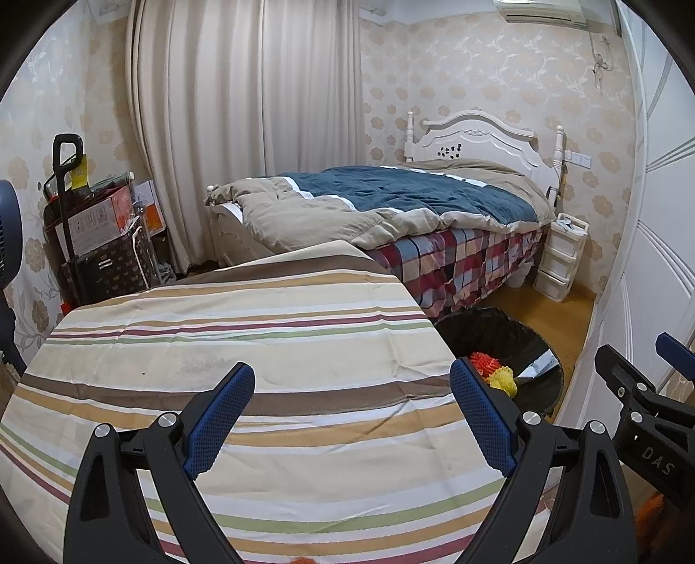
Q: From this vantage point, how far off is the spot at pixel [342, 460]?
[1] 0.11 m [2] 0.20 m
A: 2
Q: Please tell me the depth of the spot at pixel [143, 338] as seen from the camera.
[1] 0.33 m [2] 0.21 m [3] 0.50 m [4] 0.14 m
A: 1
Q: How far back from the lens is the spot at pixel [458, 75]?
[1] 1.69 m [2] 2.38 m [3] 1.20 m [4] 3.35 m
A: 1
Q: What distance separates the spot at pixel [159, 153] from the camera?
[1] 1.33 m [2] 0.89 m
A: 1
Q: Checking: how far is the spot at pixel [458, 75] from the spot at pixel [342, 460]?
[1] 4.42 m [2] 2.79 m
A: 2
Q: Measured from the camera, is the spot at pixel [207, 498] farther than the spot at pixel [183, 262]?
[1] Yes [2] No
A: 2
